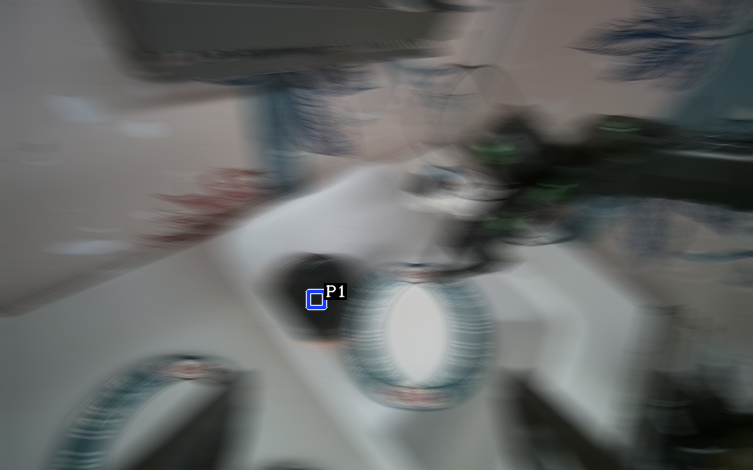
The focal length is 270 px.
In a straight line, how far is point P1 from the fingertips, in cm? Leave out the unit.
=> 37.7
